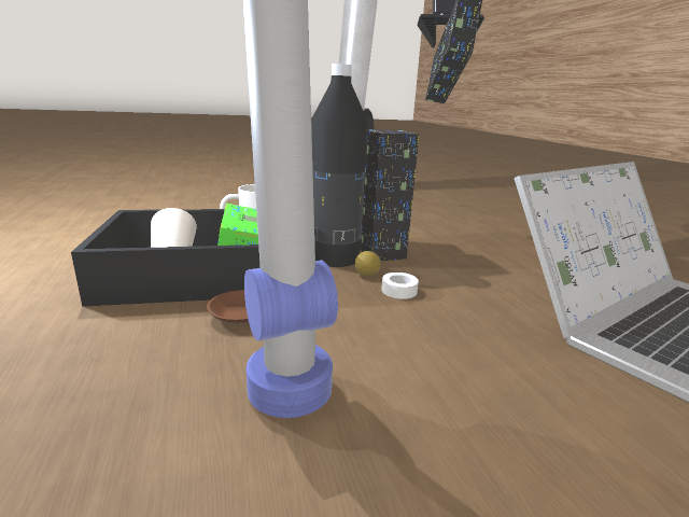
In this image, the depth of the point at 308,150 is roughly 32.8 cm.
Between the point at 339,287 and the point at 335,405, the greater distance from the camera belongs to the point at 339,287.
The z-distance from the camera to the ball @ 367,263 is 64.7 cm.
